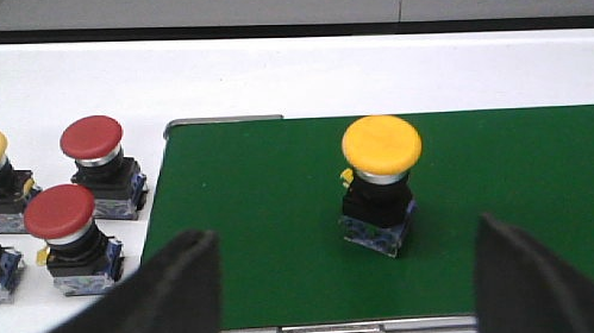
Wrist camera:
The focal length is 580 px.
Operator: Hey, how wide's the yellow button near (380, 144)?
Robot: 3.8cm wide.
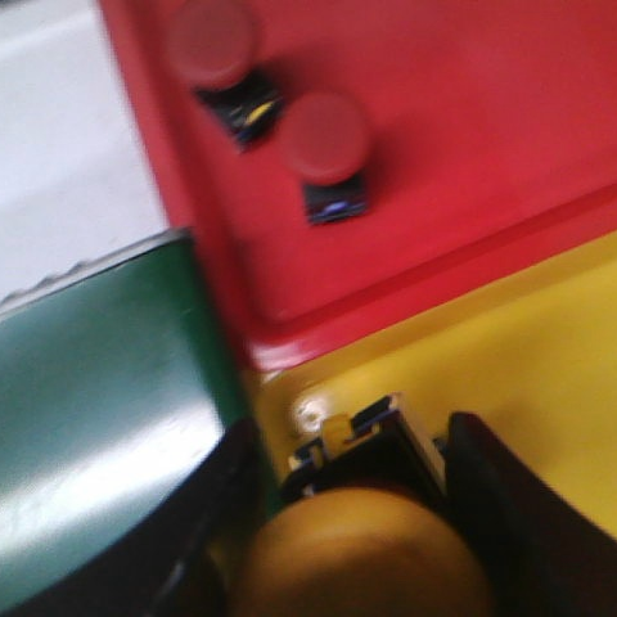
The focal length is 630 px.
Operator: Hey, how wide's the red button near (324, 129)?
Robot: 3.5cm wide.
